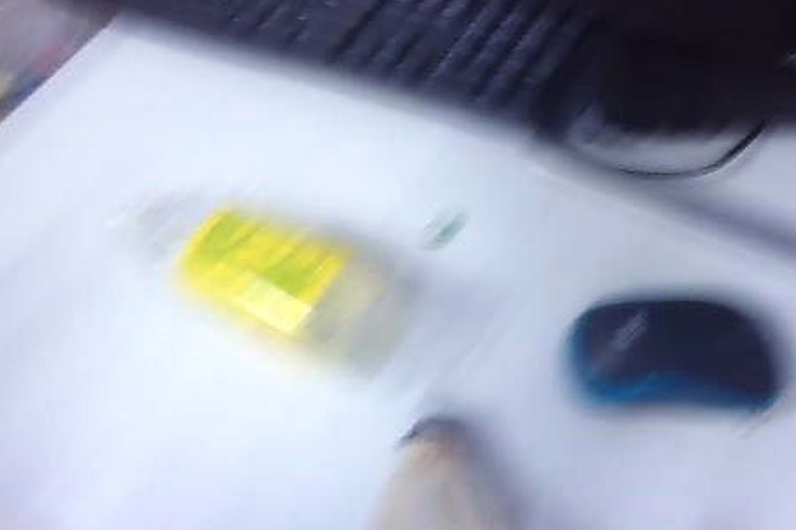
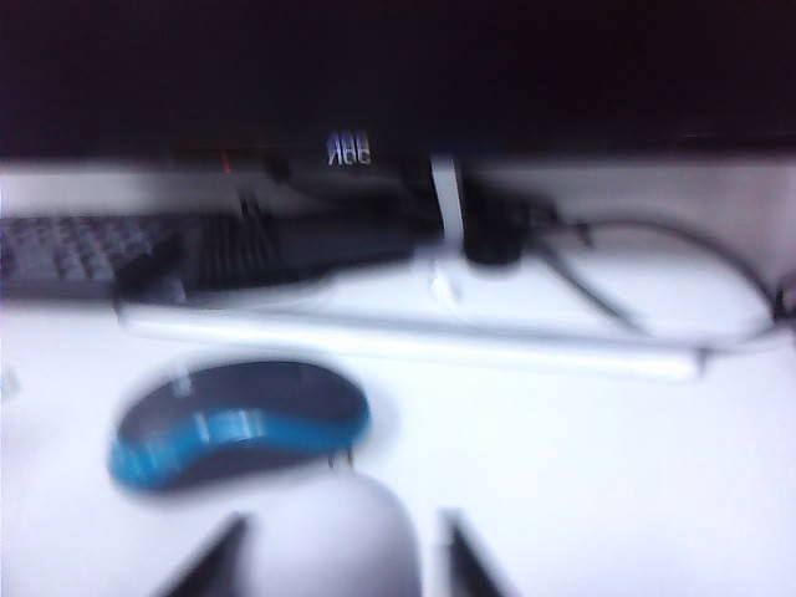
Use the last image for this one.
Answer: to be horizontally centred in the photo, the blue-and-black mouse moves right.
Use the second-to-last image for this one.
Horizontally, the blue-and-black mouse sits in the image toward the right.
